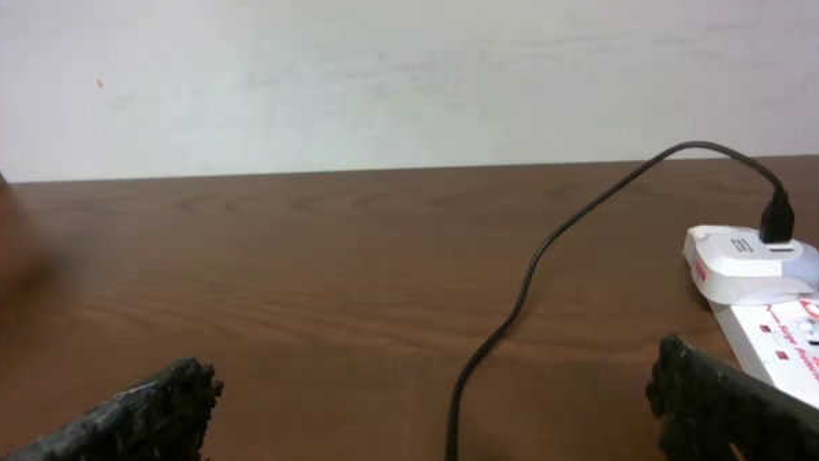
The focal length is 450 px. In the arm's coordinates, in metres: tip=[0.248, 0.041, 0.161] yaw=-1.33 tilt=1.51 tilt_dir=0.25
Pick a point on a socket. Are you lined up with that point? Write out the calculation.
Socket: at (790, 326)
Spot straight below the gripper: below the picture
Gap right in the picture ≈ 0.215 m
Gap up in the picture ≈ 0.150 m
Picture right, in the arm's axes = (cos(yaw), sin(yaw)) = (cos(-1.33), sin(-1.33)) = (0.238, -0.971)
Picture up, in the arm's axes = (-sin(yaw), cos(yaw)) = (0.971, 0.238)
Move = gap right × picture right + gap up × picture up = 0.215 × (0.238, -0.971) + 0.150 × (0.971, 0.238) = (0.197, -0.173) m
Target = tip + move = (0.248, 0.041) + (0.197, -0.173) = (0.445, -0.132) m
Length of the move = √(0.197² + (-0.173)²) = 0.262 m
Lined up (within 0.02 m)? 0.262 ≥ 0.02, so no
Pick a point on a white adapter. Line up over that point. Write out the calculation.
White adapter: at (736, 252)
Spot straight below the gripper: below the picture
Gap right in the picture ≈ 0.197 m
Gap up in the picture ≈ 0.185 m
Picture right, in the arm's axes = (cos(yaw), sin(yaw)) = (cos(-1.33), sin(-1.33)) = (0.238, -0.971)
Picture up, in the arm's axes = (-sin(yaw), cos(yaw)) = (0.971, 0.238)
Move = gap right × picture right + gap up × picture up = 0.197 × (0.238, -0.971) + 0.185 × (0.971, 0.238) = (0.227, -0.147) m
Target = tip + move = (0.248, 0.041) + (0.227, -0.147) = (0.475, -0.106) m
Length of the move = √(0.227² + (-0.147)²) = 0.270 m
Already lined up (within 0.02 m)? 0.270 ≥ 0.02, so no
